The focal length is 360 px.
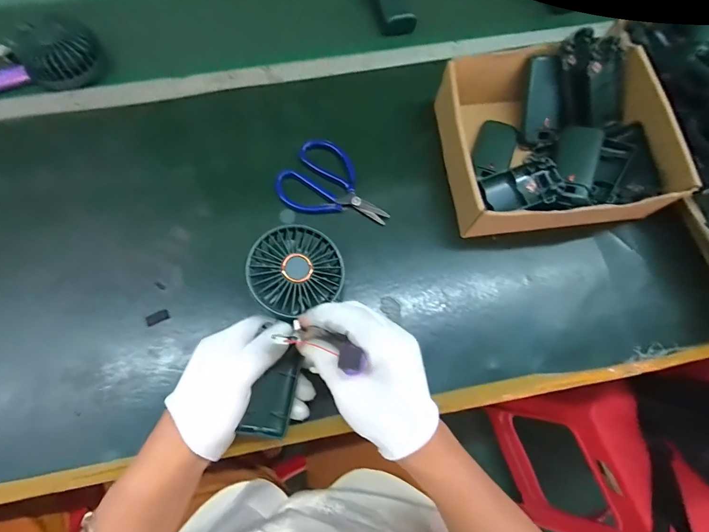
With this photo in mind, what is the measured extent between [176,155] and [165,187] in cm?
4.0

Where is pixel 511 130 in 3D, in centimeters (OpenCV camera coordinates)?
(18.0, -15.5, 41.6)

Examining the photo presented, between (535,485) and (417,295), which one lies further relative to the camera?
(535,485)

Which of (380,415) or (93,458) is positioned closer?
(380,415)

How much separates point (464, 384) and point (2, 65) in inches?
26.04

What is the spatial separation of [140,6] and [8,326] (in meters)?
0.415

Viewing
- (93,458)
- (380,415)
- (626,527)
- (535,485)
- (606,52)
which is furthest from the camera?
(535,485)

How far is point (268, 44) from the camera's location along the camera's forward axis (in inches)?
20.88

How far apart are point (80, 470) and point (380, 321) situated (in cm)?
30.1

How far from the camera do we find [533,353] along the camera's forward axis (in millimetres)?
358

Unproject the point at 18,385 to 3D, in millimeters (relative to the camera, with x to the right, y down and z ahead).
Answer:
(-321, 115, 352)

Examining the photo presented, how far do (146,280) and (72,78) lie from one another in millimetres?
277

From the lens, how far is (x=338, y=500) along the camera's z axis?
15.50 inches

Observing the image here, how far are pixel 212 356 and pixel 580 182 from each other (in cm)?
39.2

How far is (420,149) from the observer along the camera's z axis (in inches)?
16.81

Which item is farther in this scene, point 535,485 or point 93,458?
point 535,485

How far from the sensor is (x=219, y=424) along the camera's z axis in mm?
276

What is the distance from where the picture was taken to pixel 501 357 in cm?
35.5

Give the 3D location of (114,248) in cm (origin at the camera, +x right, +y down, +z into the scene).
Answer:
(-25.5, -1.8, 39.0)

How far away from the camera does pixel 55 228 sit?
395 mm

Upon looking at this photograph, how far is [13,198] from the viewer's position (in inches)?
15.83

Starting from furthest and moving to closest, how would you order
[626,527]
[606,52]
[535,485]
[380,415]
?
1. [535,485]
2. [626,527]
3. [606,52]
4. [380,415]

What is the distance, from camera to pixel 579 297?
38.1cm
